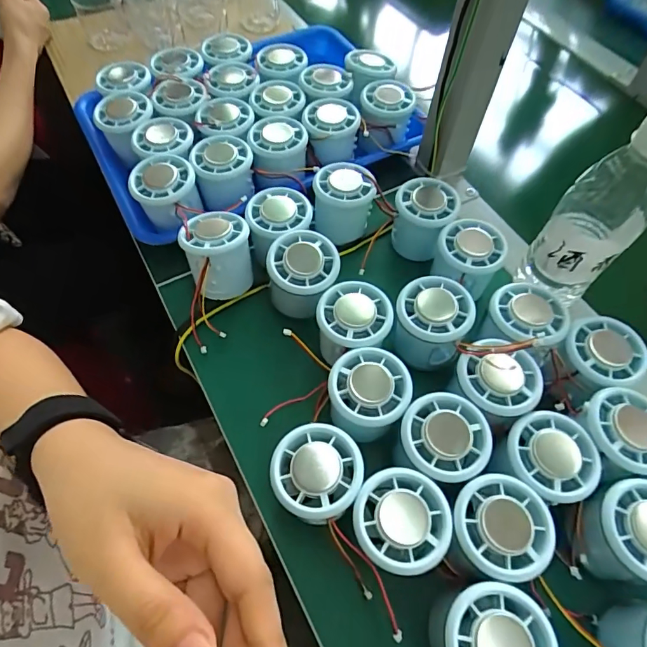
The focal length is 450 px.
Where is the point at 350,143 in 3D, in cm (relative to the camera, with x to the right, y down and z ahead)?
(2.7, -18.0, 45.0)

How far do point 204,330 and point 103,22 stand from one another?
510mm

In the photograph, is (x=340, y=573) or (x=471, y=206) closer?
(x=340, y=573)

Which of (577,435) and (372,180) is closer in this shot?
(577,435)

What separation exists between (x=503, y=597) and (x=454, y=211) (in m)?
0.287

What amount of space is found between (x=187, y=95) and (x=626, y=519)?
0.514 metres

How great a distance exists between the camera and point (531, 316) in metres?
0.341

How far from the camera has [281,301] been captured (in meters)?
0.364

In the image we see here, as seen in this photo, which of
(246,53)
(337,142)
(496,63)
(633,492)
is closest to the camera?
(633,492)

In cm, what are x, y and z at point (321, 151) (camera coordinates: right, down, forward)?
(-0.2, -17.6, 46.1)

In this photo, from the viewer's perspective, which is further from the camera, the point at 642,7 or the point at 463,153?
the point at 642,7

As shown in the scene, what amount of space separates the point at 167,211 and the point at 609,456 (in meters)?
0.389

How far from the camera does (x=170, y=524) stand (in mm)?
188

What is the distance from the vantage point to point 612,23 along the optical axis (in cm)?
70.3

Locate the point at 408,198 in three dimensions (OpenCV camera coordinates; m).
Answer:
(0.075, -0.110, 0.396)

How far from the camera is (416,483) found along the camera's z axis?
0.274 meters

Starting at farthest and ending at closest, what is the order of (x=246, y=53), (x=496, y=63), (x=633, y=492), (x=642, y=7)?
(x=642, y=7) > (x=246, y=53) > (x=496, y=63) > (x=633, y=492)

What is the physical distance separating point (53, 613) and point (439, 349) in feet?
0.978

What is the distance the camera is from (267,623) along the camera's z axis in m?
0.175

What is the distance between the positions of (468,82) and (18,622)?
0.473 metres

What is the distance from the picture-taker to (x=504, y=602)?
24.5cm

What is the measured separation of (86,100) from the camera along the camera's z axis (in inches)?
19.26

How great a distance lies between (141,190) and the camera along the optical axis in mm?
391
